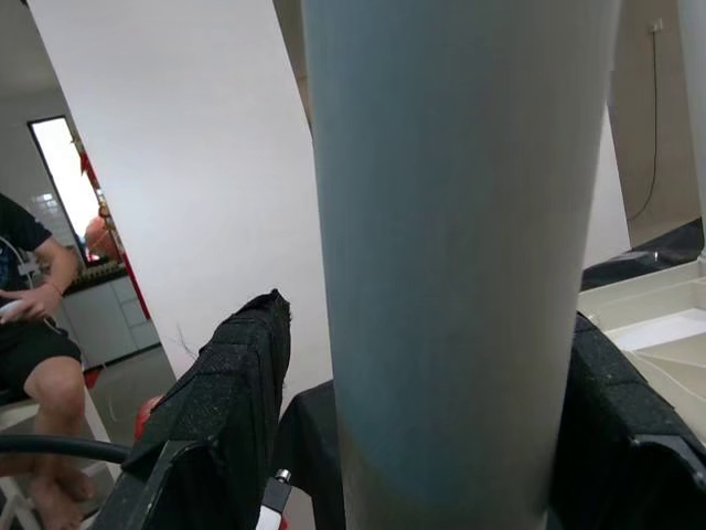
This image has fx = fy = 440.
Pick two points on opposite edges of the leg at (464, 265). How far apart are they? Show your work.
Physical size ≈ 3.6 cm
Opposite edges: (324, 265), (581, 265)
Size in the image = 581 - 324 = 257 px
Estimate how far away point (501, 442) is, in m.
0.061
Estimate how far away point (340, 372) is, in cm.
7.2
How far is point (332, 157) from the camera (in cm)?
5.9
